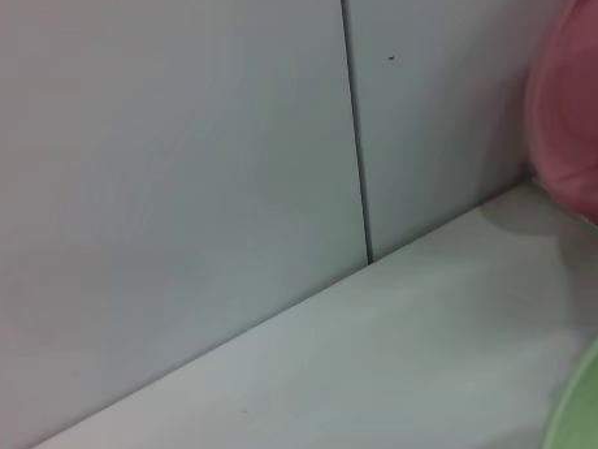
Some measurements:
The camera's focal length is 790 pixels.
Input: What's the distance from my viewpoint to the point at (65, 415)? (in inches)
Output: 17.8 inches
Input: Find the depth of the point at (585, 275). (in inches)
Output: 19.2 inches
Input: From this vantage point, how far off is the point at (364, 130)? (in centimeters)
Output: 45.3 centimeters
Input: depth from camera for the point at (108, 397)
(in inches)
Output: 18.2 inches
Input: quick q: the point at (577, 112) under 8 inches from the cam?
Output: No
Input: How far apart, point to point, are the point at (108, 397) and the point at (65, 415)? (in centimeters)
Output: 2.5 centimeters
